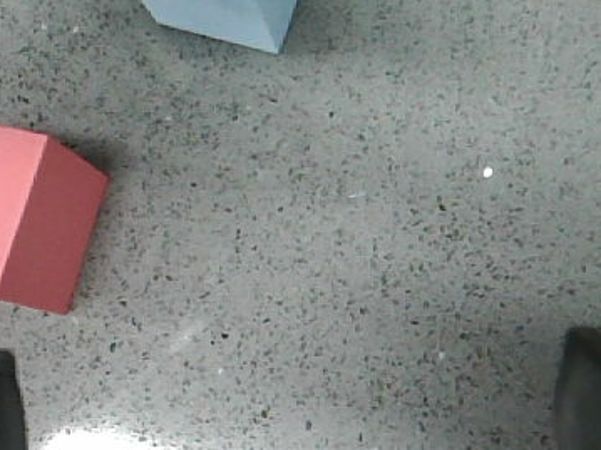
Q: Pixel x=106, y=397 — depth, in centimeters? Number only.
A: 33.7
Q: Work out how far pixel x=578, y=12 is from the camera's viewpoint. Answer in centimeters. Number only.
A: 34.1
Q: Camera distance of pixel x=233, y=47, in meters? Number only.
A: 0.360
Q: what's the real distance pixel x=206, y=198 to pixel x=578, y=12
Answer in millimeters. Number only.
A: 173
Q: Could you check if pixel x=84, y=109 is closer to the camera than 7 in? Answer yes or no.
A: no
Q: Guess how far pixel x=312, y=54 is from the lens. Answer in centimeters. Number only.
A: 35.5
